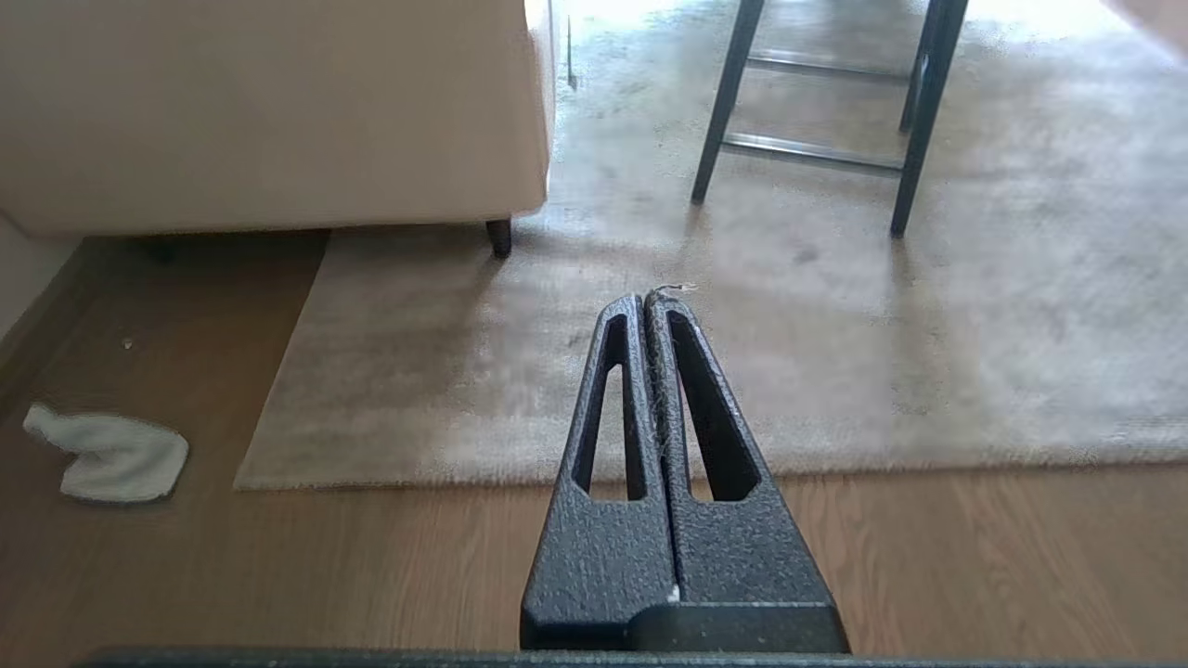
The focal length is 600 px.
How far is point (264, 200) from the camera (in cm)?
91.5
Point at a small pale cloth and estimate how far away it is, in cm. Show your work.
Position in the image: (106, 454)
Endpoints: (96, 501), (109, 414)
Size in pixels = √((109 − 96)² + (501 − 414)²) = 88 px
True size ≈ 12.1 cm
Depth = focal length × true size / size in pixels = 600 × 12.1 / 88 = 82.5 cm
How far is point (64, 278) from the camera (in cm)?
102.9
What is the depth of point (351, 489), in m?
0.825
